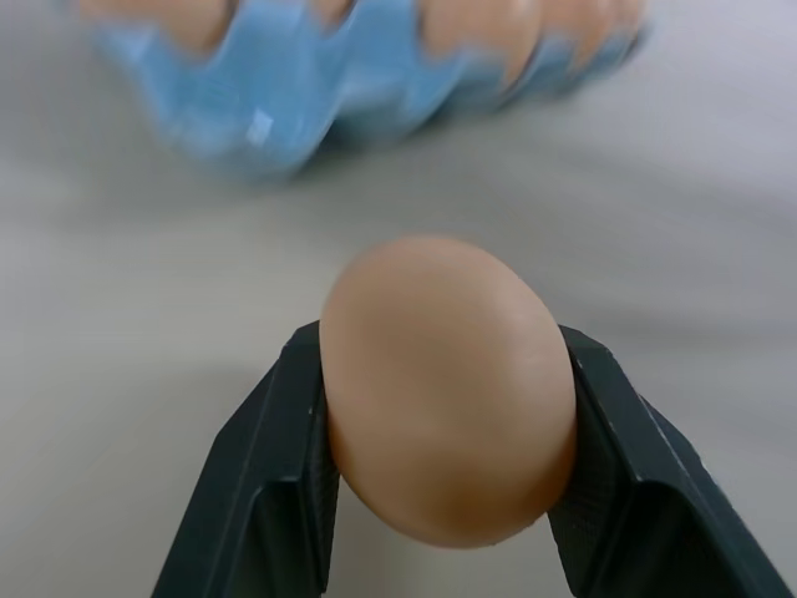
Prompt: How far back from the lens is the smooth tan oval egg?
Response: Depth: 6.4cm.

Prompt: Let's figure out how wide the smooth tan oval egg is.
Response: Maybe 3.4cm.

